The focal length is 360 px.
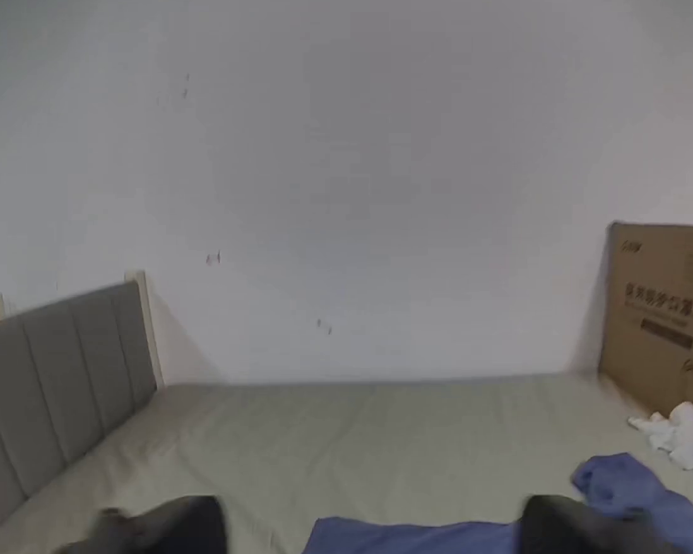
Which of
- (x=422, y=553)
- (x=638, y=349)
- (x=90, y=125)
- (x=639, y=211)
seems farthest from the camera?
(x=90, y=125)

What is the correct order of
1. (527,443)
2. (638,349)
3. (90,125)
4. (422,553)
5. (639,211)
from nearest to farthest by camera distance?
1. (422,553)
2. (527,443)
3. (638,349)
4. (639,211)
5. (90,125)

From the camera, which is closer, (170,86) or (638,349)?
(638,349)

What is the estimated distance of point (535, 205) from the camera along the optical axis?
96.6 centimetres

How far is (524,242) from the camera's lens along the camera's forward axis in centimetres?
98.2

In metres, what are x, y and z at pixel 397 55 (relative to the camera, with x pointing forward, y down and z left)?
(0.945, -0.665, -0.136)

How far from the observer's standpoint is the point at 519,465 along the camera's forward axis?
0.556 meters

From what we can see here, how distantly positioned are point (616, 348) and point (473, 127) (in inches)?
31.94

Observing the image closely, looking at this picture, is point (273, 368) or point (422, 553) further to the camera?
point (273, 368)

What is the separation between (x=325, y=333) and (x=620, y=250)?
961mm

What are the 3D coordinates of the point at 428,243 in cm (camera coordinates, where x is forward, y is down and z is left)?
(100.3, -10.0, -23.2)

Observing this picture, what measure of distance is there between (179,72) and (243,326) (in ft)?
2.842

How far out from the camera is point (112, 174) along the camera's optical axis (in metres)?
1.046

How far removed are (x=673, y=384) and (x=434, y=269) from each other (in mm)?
740

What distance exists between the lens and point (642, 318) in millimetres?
784

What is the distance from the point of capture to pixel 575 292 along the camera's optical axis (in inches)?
38.74

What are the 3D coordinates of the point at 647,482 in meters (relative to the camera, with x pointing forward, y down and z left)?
(0.412, 0.347, -0.545)

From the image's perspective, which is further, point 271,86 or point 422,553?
point 271,86

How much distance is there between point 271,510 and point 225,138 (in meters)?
0.981

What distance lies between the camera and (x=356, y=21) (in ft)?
3.081

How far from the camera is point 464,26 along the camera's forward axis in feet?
2.999

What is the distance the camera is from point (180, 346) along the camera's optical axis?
1.092 meters

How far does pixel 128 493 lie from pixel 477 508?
636 mm
